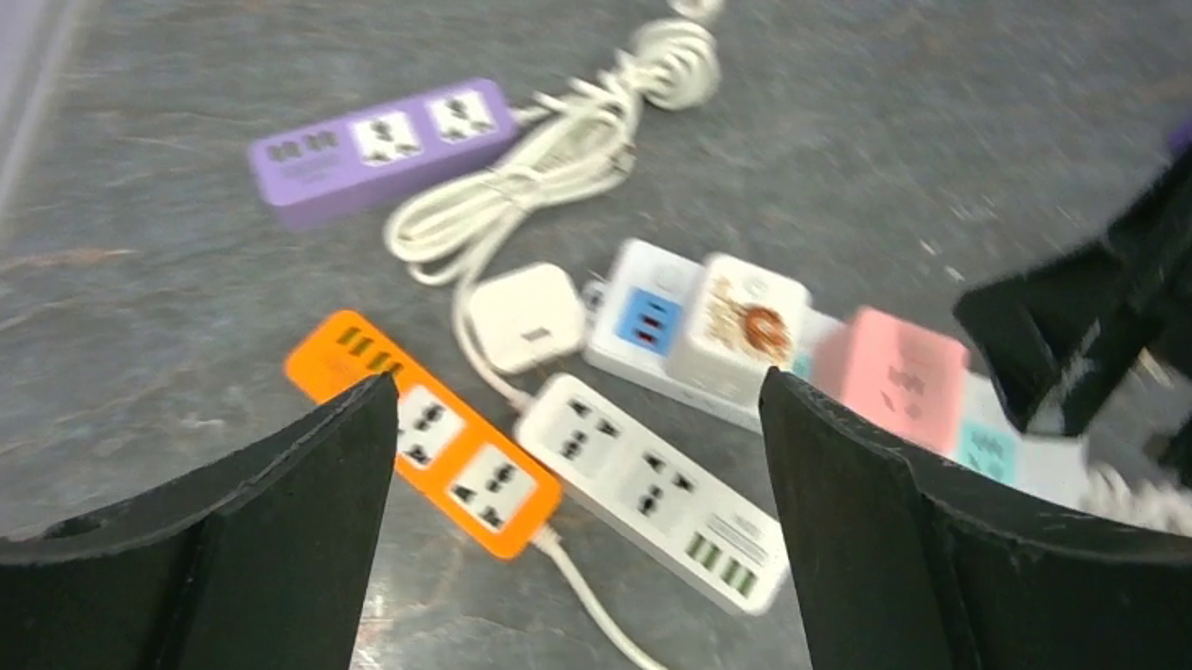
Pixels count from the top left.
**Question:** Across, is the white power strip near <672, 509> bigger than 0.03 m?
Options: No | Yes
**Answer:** Yes

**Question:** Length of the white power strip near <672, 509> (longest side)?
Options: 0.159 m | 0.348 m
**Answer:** 0.159 m

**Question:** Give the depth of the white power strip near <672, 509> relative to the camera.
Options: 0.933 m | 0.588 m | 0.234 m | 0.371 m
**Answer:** 0.371 m

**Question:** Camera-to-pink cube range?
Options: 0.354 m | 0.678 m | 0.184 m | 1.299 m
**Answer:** 0.354 m

